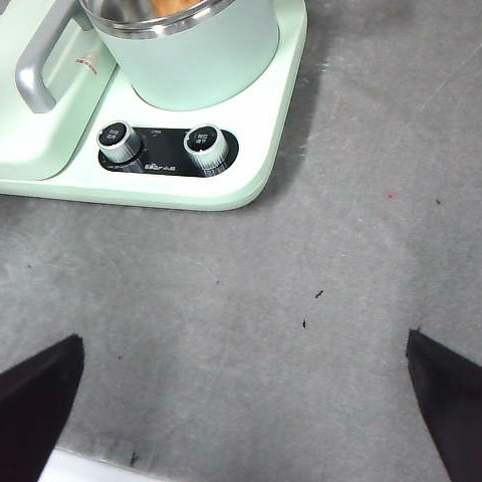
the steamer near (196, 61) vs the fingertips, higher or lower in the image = higher
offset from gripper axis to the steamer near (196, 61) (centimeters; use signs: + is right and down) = [-4.0, -7.3]
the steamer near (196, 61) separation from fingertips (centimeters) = 30.3
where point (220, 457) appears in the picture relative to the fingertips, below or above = below
